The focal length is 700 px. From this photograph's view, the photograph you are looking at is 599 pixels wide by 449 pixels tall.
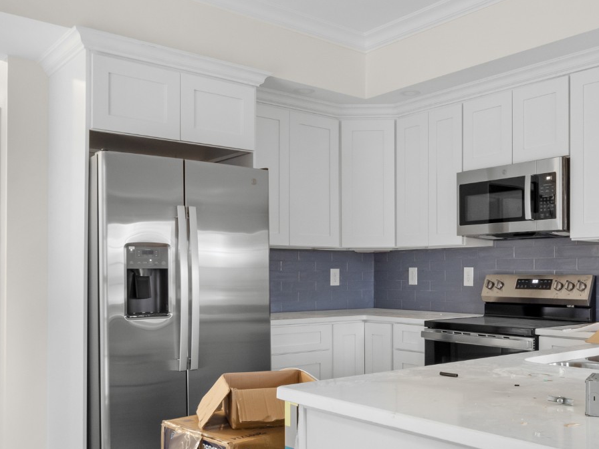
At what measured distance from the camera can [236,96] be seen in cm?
383

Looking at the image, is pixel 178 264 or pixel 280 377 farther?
pixel 178 264

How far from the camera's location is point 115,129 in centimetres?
343

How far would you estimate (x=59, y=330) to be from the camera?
3705mm

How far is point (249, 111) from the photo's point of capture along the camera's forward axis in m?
3.88

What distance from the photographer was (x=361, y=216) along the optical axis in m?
4.70

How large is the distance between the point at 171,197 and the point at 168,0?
1062 mm

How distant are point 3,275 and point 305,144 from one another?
6.31 feet

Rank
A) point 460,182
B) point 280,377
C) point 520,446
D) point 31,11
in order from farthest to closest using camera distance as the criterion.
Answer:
point 460,182
point 31,11
point 280,377
point 520,446

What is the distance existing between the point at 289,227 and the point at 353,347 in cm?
87

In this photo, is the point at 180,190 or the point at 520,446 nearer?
the point at 520,446

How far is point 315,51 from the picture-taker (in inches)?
168

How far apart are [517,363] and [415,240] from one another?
8.63ft

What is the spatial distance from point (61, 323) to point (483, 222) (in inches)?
91.5

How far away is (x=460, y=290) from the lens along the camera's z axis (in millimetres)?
4504

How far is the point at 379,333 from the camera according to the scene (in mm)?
4409

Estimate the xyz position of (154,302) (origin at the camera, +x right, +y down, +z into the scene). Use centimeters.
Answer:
(-68, 37, 340)

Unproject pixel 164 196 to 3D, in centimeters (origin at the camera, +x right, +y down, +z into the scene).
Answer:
(-63, -13, 341)

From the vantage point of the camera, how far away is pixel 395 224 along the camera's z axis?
4581 mm

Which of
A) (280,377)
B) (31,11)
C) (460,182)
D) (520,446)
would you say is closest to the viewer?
(520,446)

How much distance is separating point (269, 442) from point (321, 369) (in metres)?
2.30

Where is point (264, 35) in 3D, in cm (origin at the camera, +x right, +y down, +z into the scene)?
(-19, -108, 406)

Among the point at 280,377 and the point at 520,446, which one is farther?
the point at 280,377
